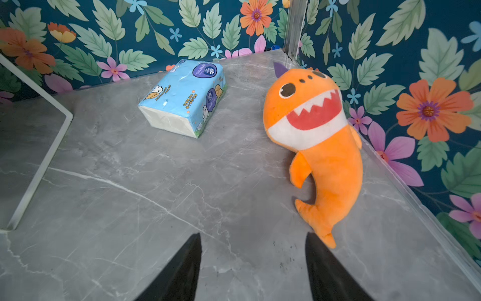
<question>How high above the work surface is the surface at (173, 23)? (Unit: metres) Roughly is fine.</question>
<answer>0.08 meters</answer>
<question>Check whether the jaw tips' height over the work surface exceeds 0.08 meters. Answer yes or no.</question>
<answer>yes</answer>
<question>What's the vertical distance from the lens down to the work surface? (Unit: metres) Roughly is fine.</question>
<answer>0.24 meters</answer>
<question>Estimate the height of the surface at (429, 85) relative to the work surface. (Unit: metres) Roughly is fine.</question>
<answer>0.09 meters</answer>
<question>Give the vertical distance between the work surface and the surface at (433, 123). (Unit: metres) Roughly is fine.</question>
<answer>0.05 meters</answer>
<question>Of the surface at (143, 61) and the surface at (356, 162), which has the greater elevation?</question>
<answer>the surface at (356, 162)</answer>
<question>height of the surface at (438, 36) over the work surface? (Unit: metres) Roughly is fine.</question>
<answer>0.14 meters</answer>
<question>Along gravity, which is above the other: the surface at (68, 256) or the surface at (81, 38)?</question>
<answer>the surface at (81, 38)</answer>
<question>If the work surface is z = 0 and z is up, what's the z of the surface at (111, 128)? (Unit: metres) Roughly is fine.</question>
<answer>0.00 meters</answer>
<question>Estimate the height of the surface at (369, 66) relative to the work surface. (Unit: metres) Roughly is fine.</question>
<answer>0.06 meters</answer>
